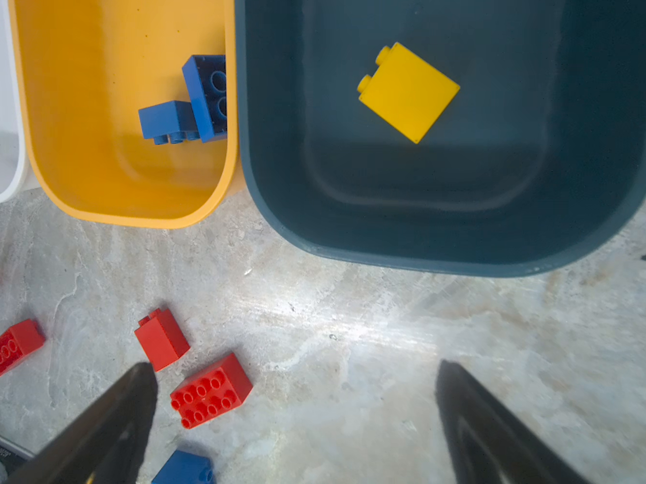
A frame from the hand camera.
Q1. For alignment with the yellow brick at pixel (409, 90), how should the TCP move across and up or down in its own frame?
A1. 5.9 centimetres to the right; 5.8 centimetres up

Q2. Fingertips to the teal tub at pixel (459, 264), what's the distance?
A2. 8.5 centimetres

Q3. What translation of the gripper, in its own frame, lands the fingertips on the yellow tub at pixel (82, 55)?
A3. 15.9 centimetres to the left; 6.5 centimetres up; 20.6 centimetres forward

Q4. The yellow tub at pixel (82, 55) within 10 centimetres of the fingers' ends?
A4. no

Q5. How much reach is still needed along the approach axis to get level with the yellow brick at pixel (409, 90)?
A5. 10.7 centimetres

